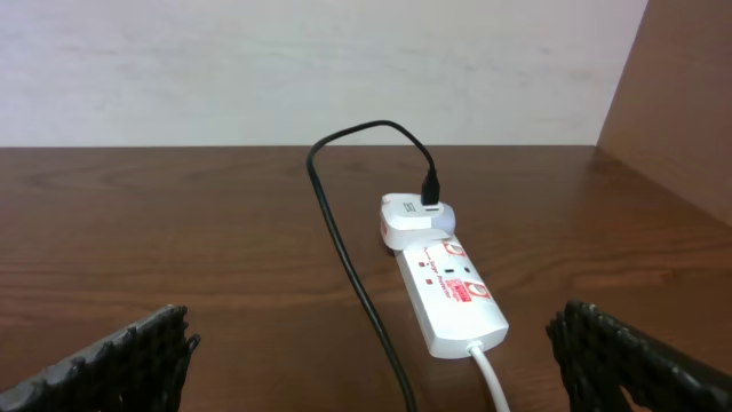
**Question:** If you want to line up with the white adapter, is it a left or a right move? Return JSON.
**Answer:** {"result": "right"}

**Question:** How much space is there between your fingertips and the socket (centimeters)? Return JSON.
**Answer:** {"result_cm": 22.4}

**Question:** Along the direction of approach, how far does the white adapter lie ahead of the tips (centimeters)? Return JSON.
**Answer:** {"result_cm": 23.5}

